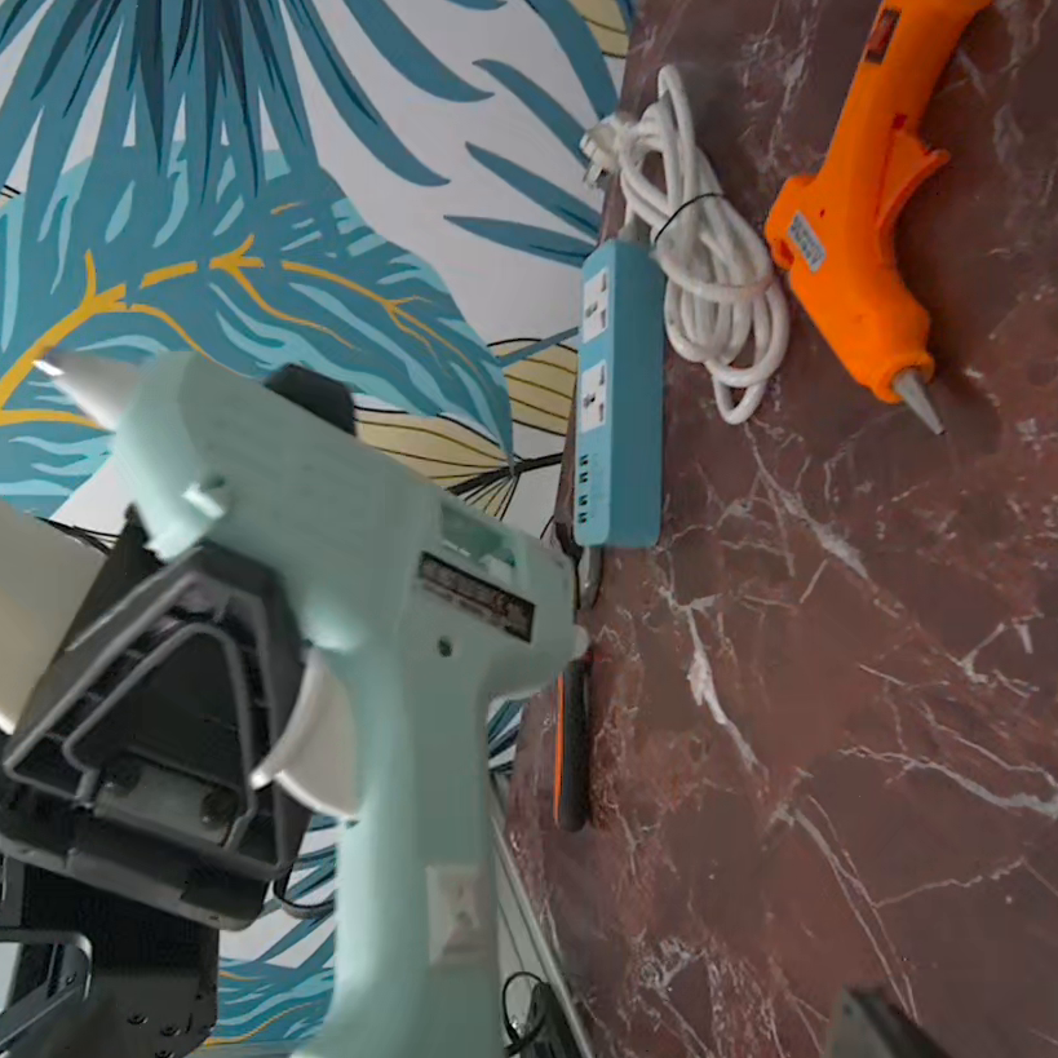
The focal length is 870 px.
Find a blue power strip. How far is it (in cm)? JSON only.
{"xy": [622, 340], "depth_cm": 47.7}
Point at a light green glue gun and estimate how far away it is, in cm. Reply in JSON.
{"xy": [432, 603], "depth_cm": 17.0}
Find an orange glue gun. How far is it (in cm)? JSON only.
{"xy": [837, 211], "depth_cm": 31.4}
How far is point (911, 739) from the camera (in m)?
0.300
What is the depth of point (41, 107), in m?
0.545
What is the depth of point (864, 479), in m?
0.328
